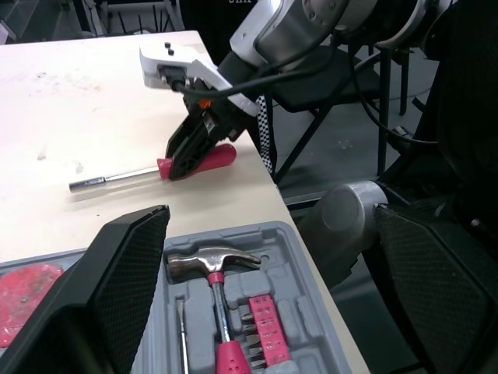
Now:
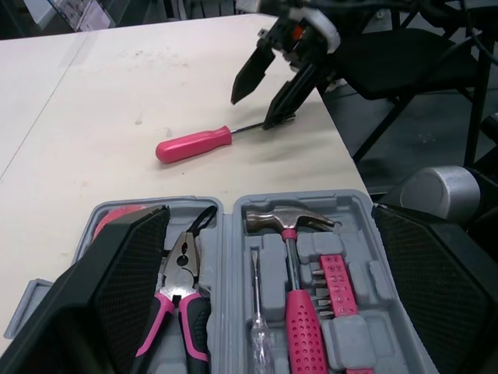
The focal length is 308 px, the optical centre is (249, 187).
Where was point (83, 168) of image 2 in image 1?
out of view
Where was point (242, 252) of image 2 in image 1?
[165, 306]
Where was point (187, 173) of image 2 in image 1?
[102, 215]
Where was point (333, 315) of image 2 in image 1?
[265, 364]
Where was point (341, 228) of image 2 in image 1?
[269, 262]
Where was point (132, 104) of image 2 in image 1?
[33, 135]
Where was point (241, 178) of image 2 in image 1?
hidden
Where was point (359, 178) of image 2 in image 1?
[283, 206]
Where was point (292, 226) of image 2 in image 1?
[219, 268]
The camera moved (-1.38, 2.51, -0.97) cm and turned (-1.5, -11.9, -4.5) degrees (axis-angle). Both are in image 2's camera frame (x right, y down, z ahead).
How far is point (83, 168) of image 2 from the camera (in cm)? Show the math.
In image 1: out of view, so can't triangulate
Depth by eye ≈ 34.2 cm
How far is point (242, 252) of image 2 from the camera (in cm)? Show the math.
In image 1: (165, 306)
Lens distortion: small
With the camera's turn undone = (165, 306) rotated by (1.5, 11.9, 4.5) degrees = (223, 289)
Shift in y = 289 - 252 = 37 px
Pixels from centre = 289 - 187 = 102 px
Depth = (focal length * move down - pixels from centre * move ahead) / shift = (308 * 2.51 - 102 * (-0.97)) / 37 = (773.08 - (-98.94)) / 37 = 872.02 / 37 = 23.6 cm
